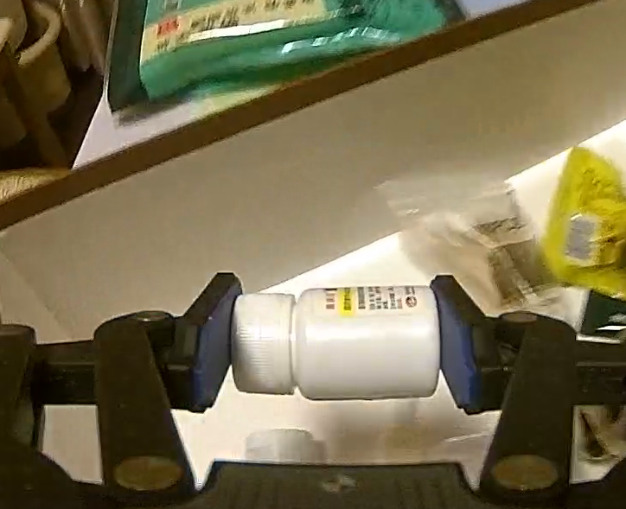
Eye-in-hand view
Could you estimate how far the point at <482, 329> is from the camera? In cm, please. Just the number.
11.3

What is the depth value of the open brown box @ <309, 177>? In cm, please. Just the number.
25.5

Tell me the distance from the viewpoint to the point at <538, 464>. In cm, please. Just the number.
6.6

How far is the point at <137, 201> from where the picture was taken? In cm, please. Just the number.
22.6

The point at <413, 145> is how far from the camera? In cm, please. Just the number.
26.7

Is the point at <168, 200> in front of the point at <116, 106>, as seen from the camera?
Yes

